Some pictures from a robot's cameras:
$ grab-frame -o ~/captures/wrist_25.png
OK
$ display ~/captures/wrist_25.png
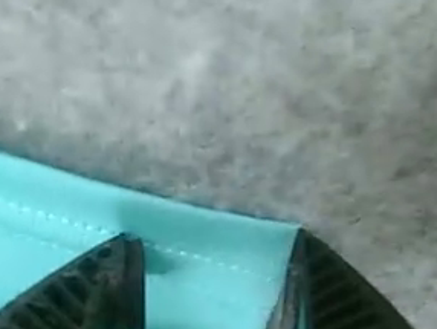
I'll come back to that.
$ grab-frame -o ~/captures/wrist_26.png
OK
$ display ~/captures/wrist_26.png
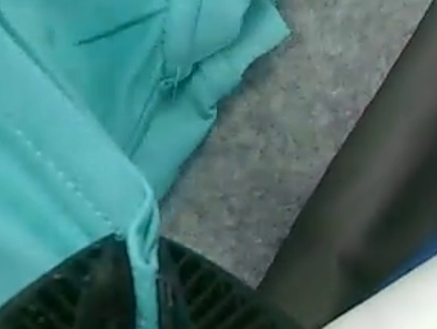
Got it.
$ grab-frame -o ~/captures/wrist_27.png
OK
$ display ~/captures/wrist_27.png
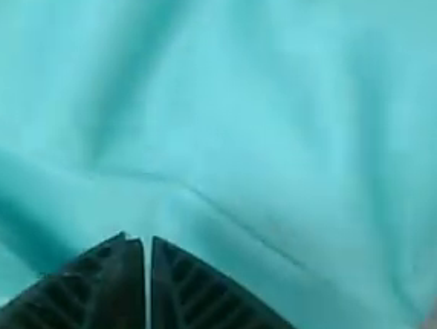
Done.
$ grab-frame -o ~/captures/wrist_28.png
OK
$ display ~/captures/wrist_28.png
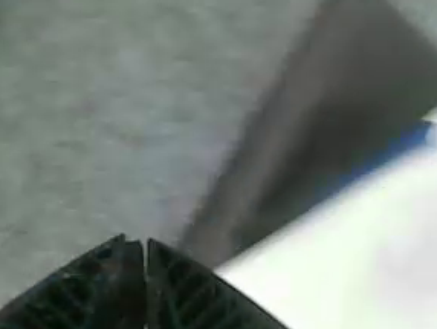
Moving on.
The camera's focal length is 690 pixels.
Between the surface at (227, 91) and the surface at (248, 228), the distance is 6 cm.
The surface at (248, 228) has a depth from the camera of 24 cm.
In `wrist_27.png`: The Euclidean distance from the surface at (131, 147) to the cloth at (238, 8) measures 4 cm.
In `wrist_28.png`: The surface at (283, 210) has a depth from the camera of 25 cm.
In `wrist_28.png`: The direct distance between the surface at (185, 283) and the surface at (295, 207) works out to 13 cm.
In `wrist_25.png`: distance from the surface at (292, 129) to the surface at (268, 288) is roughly 3 cm
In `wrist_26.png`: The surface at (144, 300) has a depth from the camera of 13 cm.
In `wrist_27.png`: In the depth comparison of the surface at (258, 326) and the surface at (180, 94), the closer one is the surface at (258, 326).
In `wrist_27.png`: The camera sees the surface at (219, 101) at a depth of 14 cm.
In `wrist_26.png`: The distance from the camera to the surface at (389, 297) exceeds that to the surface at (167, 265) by 4 cm.
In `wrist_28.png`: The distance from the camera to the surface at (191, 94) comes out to 27 cm.
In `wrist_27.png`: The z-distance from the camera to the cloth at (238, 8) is 14 cm.
